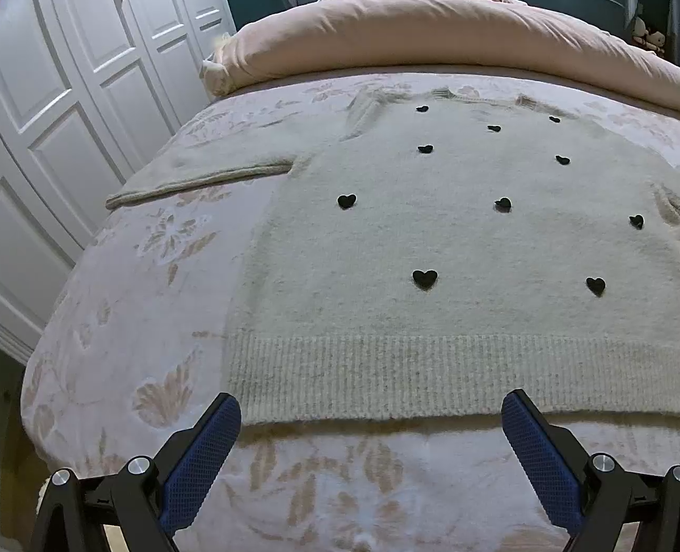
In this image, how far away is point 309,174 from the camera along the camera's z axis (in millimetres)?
406

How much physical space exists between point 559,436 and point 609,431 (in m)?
0.17

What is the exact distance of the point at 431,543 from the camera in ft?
0.48

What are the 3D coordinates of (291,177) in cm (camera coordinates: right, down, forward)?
(-6.6, -13.2, 41.1)

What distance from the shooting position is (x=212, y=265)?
0.34 meters

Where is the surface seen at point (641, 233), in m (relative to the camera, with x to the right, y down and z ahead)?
(0.345, -0.061, 0.246)

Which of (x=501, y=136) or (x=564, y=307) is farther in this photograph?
(x=501, y=136)

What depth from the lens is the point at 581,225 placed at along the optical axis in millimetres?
271

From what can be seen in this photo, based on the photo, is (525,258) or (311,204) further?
(311,204)

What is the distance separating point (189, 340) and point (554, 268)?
0.35 m

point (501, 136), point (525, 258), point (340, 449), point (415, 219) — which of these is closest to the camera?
point (340, 449)

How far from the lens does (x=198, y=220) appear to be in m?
0.40

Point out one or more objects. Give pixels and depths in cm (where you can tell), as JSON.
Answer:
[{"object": "rolled-back pink duvet", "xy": [449, 32]}, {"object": "sweater", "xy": [453, 279], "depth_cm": 26.7}, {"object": "pale floral-patterned cover", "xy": [370, 503], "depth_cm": 17.1}, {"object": "wardrobe doors", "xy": [55, 127]}]

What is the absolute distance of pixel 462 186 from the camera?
13.37 inches

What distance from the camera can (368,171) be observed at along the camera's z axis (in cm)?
38.7

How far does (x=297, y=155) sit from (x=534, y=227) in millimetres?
332

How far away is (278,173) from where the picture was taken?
424mm

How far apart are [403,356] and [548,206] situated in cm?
23.9
